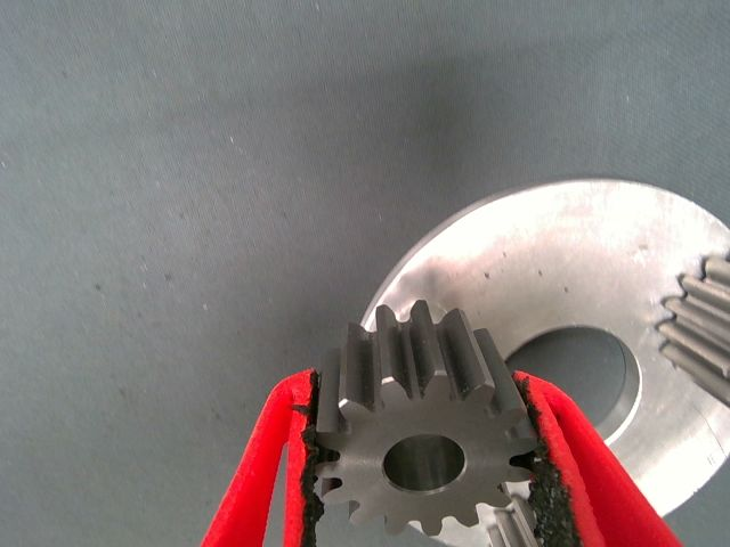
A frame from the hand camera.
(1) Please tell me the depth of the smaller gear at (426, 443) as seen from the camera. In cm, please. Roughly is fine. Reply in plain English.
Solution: The depth of the smaller gear at (426, 443) is 9 cm.
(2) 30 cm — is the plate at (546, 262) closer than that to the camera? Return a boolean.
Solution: True
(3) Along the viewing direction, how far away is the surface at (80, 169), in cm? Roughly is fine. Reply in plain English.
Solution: The surface at (80, 169) appears at a camera distance of 12 cm.
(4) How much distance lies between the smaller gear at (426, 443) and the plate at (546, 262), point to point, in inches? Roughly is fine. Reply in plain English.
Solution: The distance separating the smaller gear at (426, 443) and the plate at (546, 262) is roughly 3 in.
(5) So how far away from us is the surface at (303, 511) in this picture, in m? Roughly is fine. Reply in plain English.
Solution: The surface at (303, 511) appears at a camera distance of 0.07 m.
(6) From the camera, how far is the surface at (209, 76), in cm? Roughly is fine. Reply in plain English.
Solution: The surface at (209, 76) sits 11 cm from the camera.
